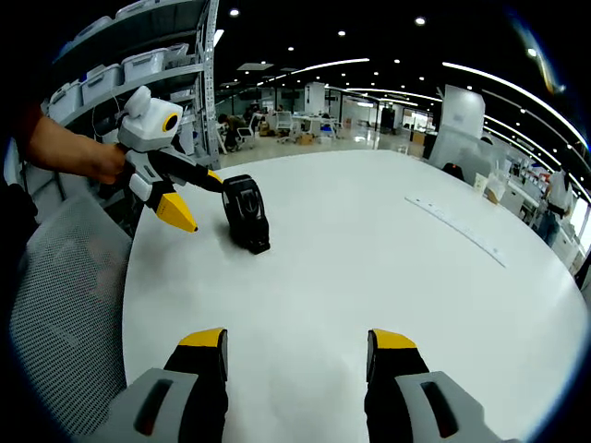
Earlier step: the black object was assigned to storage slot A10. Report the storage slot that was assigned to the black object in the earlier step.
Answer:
The black object was assigned to storage slot A10.
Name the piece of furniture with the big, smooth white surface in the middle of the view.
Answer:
A white table
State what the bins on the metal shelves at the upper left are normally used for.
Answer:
They are normally used for storing and organizing items.
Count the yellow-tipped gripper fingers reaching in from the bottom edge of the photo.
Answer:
There are two yellow-tipped gripper fingers at the bottom edge.
Need to know if point [199, 87] is further from the camera than the tape measure at [247, 212].
Answer:
yep
